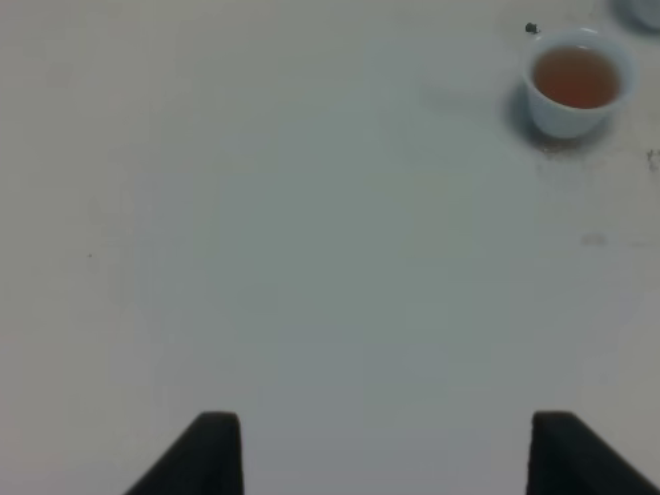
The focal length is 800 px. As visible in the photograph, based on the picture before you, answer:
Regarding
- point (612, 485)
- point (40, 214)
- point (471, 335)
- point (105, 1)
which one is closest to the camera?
point (612, 485)

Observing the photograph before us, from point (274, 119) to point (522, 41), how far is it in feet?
0.466

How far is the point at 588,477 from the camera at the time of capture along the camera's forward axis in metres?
0.096

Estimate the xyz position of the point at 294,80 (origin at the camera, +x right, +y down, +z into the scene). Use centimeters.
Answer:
(-1.8, -8.6, 41.5)

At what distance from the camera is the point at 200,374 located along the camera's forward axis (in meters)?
0.324

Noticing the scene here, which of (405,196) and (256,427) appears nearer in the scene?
(256,427)

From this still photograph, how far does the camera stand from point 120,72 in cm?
41.9

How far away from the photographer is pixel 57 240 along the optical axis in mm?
361

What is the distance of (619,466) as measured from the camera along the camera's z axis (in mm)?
100

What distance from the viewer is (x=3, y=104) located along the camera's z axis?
407 millimetres

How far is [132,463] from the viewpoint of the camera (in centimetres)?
30.4

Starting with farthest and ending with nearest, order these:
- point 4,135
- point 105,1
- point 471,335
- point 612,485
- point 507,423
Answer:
point 105,1 > point 4,135 > point 471,335 > point 507,423 > point 612,485

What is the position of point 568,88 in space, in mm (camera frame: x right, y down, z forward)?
(113, -75, 378)

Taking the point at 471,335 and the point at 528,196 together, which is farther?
the point at 528,196

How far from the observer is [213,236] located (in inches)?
14.22

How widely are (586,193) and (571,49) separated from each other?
0.069 m

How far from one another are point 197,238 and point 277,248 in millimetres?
36

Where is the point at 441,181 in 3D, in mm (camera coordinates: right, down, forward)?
(52, -31, 378)

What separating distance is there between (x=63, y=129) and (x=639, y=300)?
0.277m

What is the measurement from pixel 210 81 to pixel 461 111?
12.8cm

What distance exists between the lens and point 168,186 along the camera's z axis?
377 mm

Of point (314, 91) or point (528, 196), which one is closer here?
point (528, 196)

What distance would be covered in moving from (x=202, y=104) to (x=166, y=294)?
11.0 centimetres
